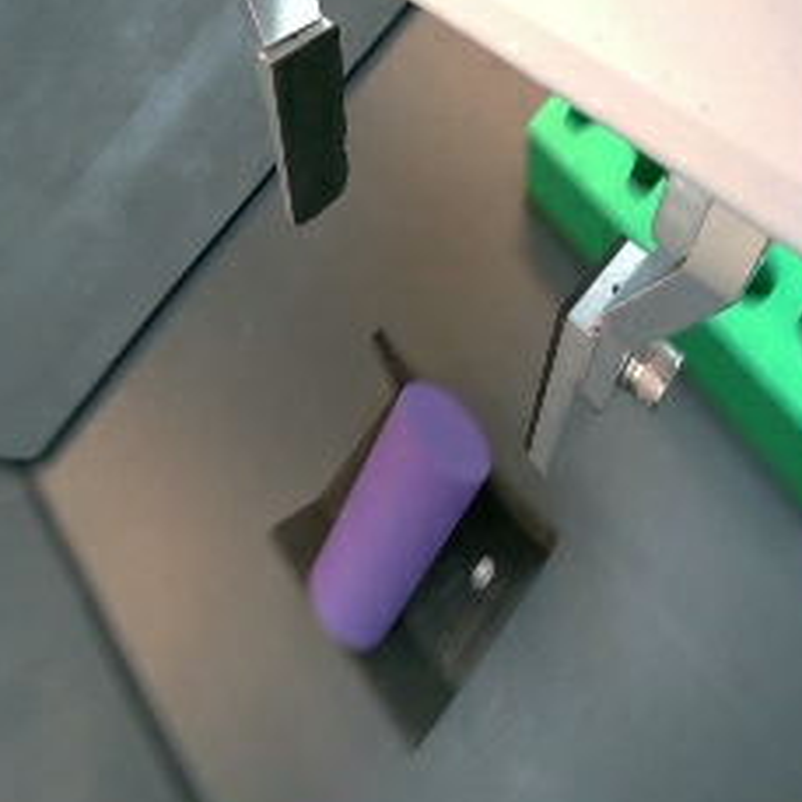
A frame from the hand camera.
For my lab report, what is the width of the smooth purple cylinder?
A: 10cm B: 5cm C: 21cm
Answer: B
